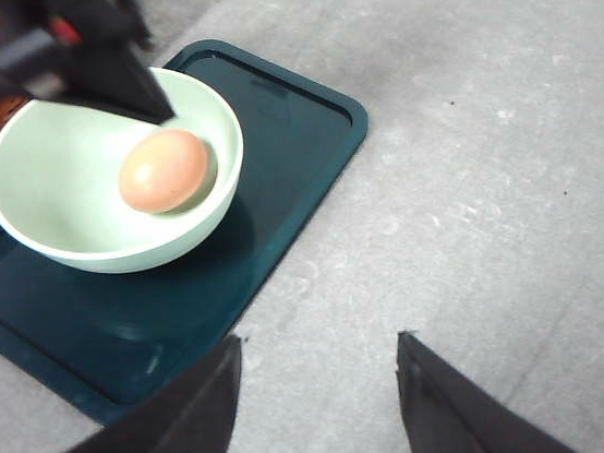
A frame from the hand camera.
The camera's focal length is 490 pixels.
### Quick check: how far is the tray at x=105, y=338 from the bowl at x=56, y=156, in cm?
roughly 11.5 centimetres

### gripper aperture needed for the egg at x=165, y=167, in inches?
The egg at x=165, y=167: about 2.3 inches.

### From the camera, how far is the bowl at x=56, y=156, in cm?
The depth is 30.0 centimetres.

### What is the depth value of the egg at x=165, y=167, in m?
About 0.294 metres from the camera.

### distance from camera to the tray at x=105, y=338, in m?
It's roughly 0.276 metres from the lens.

